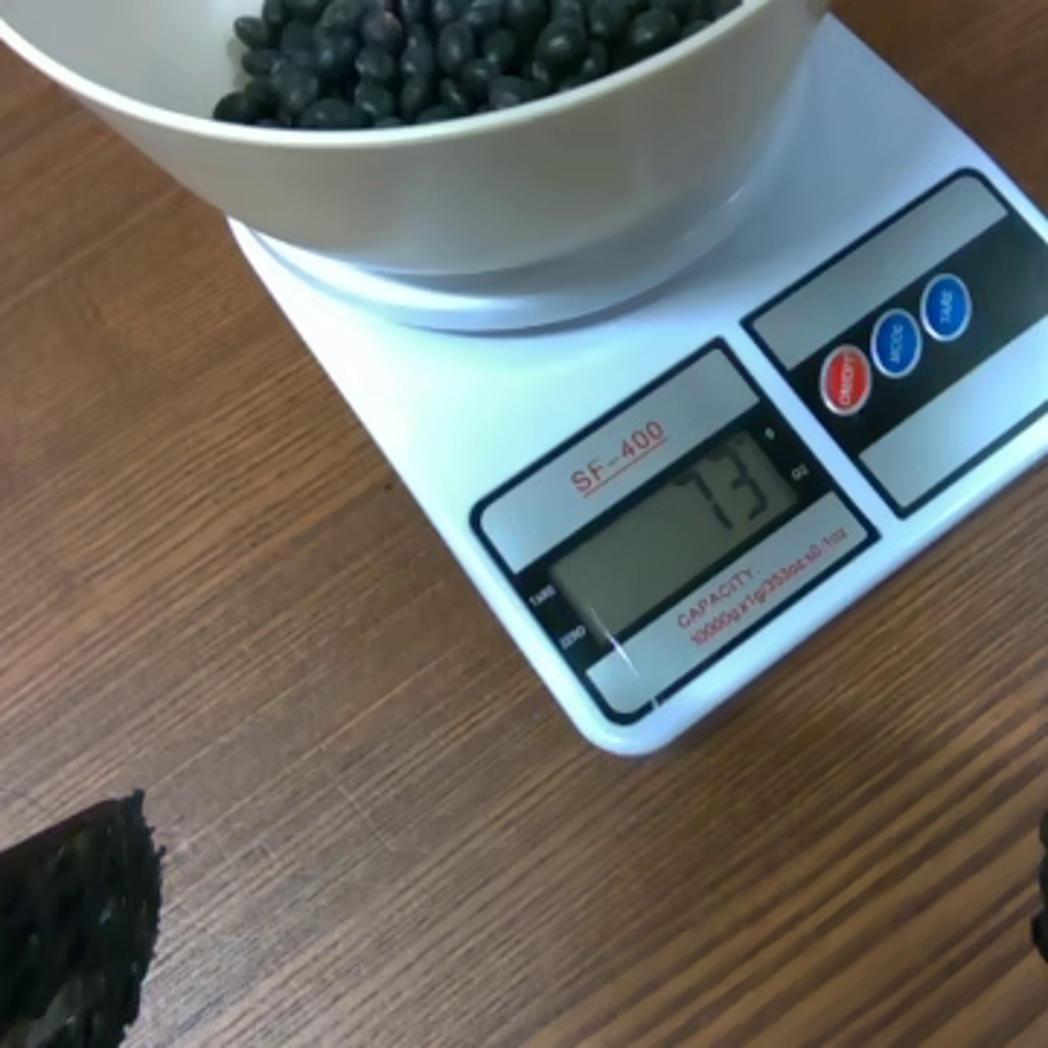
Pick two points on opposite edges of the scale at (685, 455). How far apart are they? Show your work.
Actual size ≈ 15.0 cm
Opposite edges: (421, 505), (952, 126)
Size in the image = √((952 - 421)² + (505 - 126)²) = 652 px
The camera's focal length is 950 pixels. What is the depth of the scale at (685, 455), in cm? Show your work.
Distance from the camera = focal length · actual size / size in the image = 950 · 15.0 / 652 = 21.9 cm
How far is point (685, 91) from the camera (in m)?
0.139
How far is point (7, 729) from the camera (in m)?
0.215
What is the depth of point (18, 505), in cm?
23.3
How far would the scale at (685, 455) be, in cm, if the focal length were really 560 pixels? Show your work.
Distance from the camera = focal length · actual size / size in the image = 560 · 15.0 / 652 = 12.9 cm
